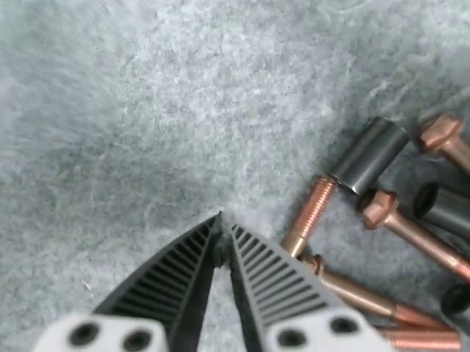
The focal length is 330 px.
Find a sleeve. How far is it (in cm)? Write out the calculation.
Position in the image: (370, 154)
Endpoints: (343, 186), (396, 123)
Size in pixels = √((396 - 343)² + (186 - 123)²) = 82 px
Real size ≈ 3.4 cm
Distance = focal length × real size / size in pixels = 330 × 3.4 / 82 = 13.7 cm
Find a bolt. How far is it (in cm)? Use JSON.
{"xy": [308, 215], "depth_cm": 14.9}
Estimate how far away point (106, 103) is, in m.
0.168
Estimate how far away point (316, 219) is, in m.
0.151
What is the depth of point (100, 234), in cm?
16.7
